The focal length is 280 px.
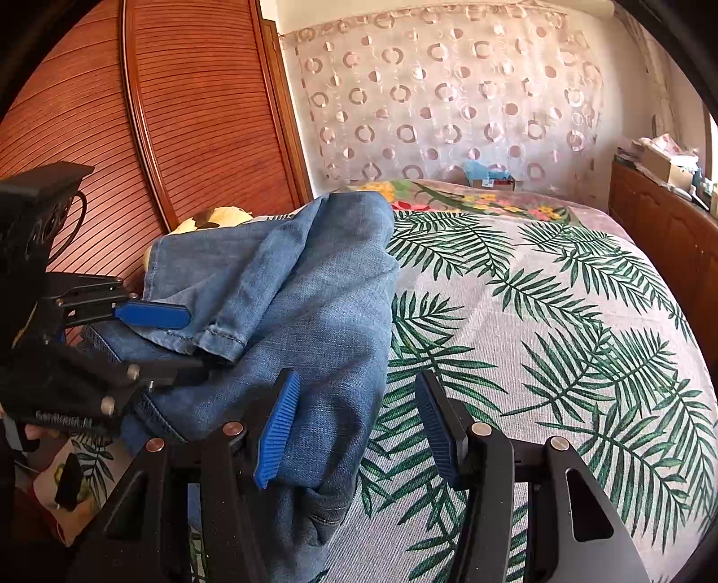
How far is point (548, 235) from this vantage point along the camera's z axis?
0.918ft

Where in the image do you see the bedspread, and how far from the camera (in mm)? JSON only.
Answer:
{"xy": [561, 314], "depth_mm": 183}

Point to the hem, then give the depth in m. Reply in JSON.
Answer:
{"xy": [220, 340], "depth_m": 0.158}

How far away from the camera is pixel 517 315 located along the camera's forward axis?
19.3cm

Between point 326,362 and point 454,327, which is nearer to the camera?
point 326,362

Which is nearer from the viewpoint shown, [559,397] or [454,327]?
[559,397]

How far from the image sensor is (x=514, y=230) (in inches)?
11.62

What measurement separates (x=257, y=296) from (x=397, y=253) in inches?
6.39

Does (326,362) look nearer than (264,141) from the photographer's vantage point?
Yes

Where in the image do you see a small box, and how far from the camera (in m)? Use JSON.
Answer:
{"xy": [493, 181], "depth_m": 1.556}

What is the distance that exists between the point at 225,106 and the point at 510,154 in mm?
1763

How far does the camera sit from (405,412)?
151mm

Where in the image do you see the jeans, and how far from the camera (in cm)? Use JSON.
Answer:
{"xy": [292, 292], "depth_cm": 18.2}

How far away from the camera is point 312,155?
6.857ft

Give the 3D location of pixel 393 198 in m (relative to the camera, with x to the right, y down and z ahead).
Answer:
(0.179, -0.514, 1.241)

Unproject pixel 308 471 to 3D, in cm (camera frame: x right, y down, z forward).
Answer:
(-2.0, 7.1, 10.4)

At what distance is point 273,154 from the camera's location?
3.719 feet

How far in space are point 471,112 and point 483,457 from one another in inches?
82.47

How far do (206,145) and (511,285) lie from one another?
1.068 m

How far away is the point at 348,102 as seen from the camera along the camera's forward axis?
1.694 m

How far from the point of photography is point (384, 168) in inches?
77.18

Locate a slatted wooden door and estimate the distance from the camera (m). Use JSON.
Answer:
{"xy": [179, 112], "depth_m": 0.643}
